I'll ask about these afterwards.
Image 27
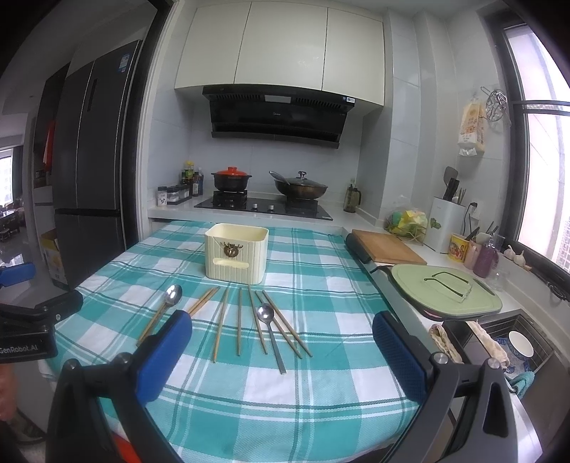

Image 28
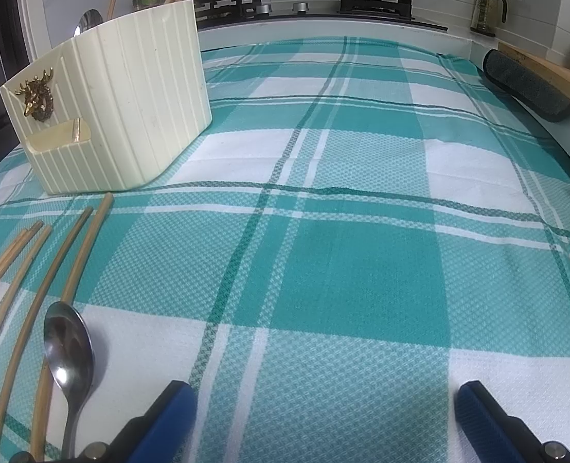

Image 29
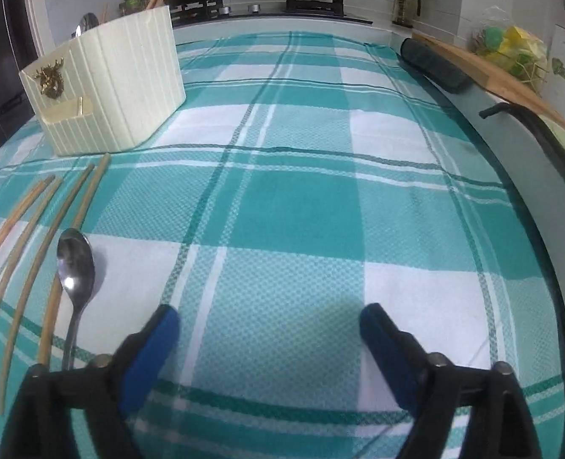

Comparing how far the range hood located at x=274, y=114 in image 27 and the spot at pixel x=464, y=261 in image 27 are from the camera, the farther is the range hood located at x=274, y=114 in image 27.
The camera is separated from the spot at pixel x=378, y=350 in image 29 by 0.089 m.
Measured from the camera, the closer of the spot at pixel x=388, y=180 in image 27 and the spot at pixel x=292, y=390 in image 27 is the spot at pixel x=292, y=390 in image 27.
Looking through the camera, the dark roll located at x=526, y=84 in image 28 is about 0.271 m away.
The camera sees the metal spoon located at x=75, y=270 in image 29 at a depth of 0.110 m.
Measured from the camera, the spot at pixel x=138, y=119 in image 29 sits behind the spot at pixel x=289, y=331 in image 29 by 0.086 m.
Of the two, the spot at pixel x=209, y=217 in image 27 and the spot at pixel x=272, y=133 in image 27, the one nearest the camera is the spot at pixel x=209, y=217 in image 27.
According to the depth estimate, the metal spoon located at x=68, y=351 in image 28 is 0.105 m from the camera.
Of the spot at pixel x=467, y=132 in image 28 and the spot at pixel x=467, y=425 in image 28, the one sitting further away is the spot at pixel x=467, y=132 in image 28.
